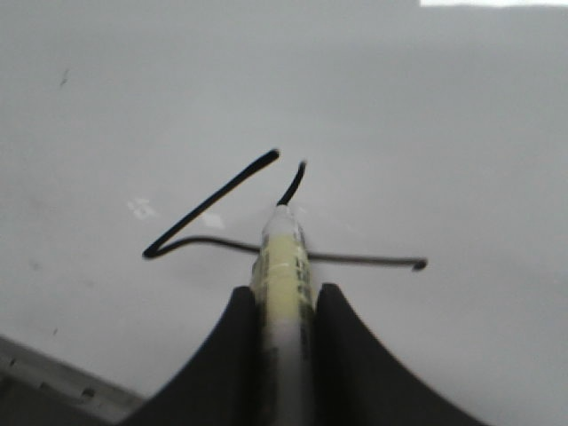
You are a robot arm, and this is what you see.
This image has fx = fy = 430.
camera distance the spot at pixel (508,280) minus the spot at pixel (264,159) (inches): -1.2
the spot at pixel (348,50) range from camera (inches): 6.9
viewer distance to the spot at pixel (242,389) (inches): 2.9
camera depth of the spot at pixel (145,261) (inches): 8.2
